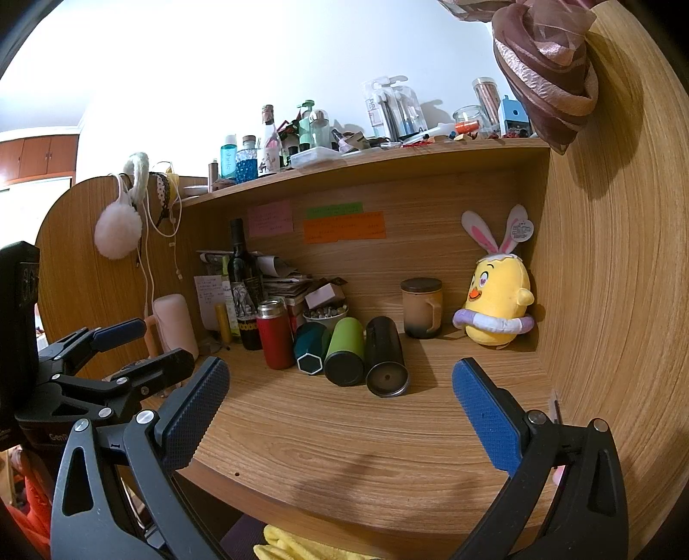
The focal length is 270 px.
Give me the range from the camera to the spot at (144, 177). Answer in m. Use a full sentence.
From the lens, the spot at (144, 177) is about 0.409 meters away.
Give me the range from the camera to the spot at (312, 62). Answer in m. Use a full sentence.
From the lens, the spot at (312, 62) is about 0.552 meters away.
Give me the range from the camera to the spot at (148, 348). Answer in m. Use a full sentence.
From the lens, the spot at (148, 348) is about 0.445 meters away.
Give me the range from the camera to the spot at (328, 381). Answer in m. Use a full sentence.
From the lens, the spot at (328, 381) is about 0.436 meters away.
